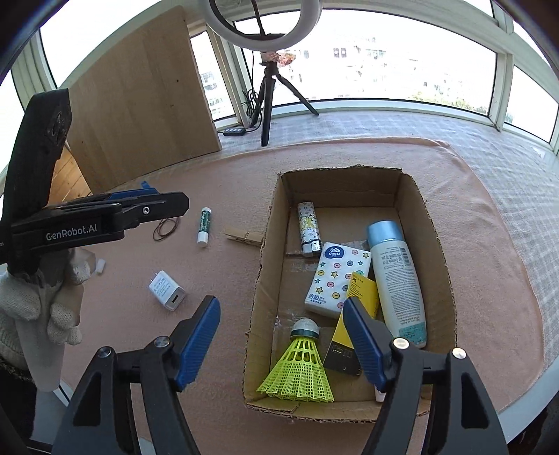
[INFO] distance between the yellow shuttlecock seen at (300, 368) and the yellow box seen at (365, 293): 0.09 m
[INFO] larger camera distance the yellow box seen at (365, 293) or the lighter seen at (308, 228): the lighter
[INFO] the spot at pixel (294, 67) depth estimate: 0.44 m
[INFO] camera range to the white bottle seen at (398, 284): 0.18 m
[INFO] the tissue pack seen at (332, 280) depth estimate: 0.20 m
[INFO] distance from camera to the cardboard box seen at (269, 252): 0.22 m
